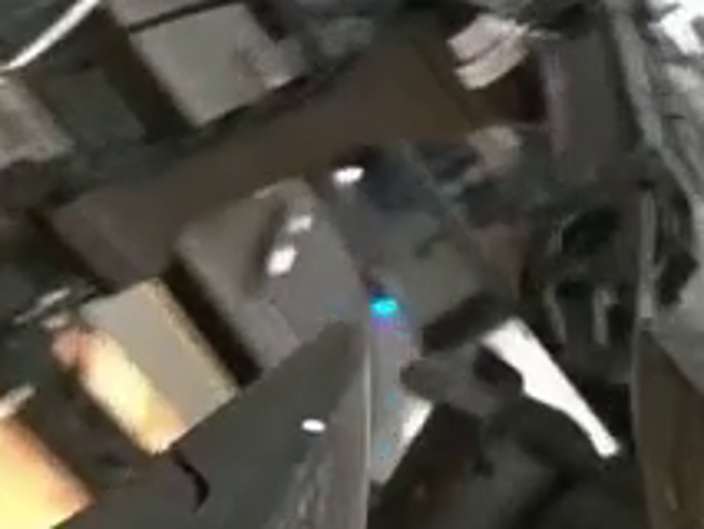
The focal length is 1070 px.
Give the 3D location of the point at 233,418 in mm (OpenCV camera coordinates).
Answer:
(-9, 11, 79)

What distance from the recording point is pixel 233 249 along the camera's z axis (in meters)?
1.085

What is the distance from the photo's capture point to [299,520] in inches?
2.87

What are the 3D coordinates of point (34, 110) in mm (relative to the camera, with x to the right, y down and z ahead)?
(-283, -138, 955)

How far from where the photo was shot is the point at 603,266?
0.906 ft

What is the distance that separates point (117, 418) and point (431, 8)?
41.9 centimetres

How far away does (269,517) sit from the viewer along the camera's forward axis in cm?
6.6

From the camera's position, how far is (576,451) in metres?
0.267

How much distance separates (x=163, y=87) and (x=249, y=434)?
2.953 feet

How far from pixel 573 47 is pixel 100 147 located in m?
0.322

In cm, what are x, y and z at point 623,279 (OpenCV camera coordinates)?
(6.9, 0.3, 27.1)

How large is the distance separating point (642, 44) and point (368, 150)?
7.11 inches

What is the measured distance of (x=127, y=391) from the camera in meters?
0.822

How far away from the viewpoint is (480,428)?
27.1 centimetres

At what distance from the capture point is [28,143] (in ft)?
3.163

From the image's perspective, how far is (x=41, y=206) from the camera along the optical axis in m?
0.624

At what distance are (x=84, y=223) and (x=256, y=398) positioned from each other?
55.6cm
